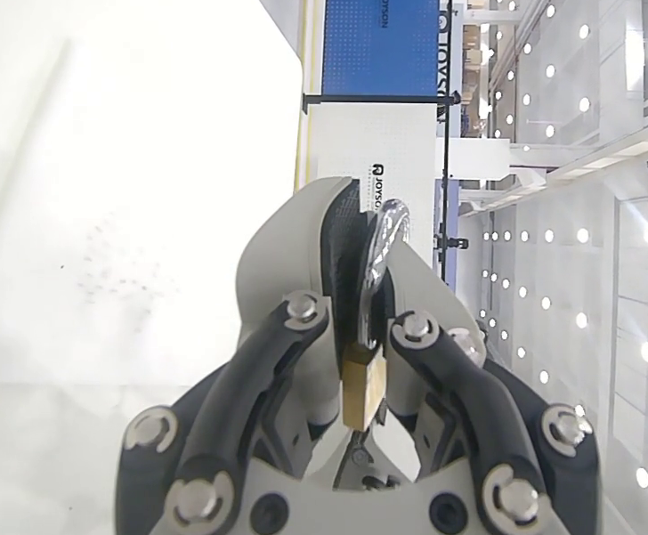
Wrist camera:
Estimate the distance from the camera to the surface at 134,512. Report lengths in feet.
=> It's about 0.2 ft away.
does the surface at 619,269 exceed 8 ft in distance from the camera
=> yes
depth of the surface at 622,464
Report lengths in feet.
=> Its depth is about 15.5 ft.
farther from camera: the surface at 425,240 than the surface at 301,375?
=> yes
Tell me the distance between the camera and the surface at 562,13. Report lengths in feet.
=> 16.7 ft, roughly.
